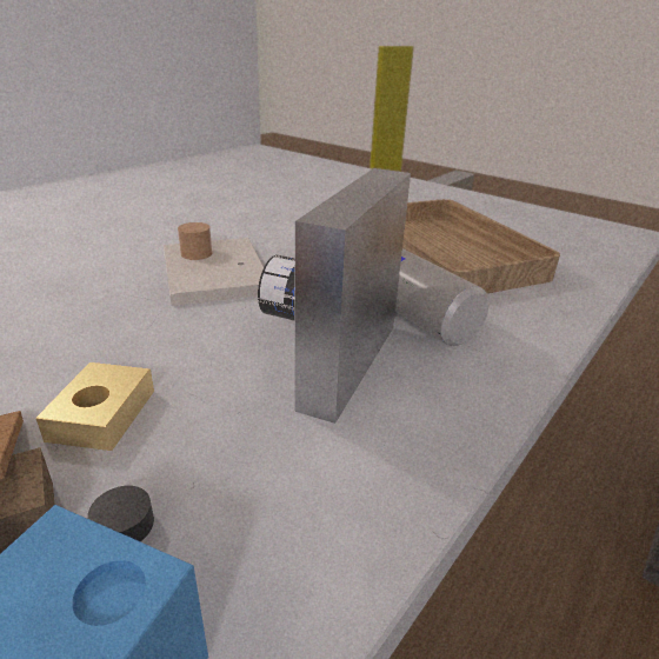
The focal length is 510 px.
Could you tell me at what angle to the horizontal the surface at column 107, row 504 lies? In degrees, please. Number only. 0
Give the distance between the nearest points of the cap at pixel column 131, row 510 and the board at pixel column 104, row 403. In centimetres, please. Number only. 4.4
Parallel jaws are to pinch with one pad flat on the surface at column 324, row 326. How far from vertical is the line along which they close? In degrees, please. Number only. 90
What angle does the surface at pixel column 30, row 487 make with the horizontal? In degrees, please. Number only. 0
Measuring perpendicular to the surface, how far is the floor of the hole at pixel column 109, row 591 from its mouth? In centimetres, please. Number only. 0.4
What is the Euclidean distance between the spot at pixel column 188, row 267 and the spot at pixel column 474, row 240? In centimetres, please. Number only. 34.3
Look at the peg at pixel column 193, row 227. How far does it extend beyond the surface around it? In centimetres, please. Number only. 3.0
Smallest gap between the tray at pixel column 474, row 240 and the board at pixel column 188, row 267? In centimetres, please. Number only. 14.8
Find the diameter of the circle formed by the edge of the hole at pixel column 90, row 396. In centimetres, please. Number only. 2.2
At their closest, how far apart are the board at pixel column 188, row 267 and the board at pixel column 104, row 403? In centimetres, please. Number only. 12.2
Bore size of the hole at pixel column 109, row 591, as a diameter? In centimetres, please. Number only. 2.3
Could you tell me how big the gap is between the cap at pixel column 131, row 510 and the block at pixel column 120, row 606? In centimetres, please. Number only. 2.4
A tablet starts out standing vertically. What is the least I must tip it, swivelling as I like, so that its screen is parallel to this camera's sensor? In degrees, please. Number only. 31
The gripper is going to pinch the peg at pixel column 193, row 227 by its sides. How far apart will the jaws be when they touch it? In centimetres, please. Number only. 3.3
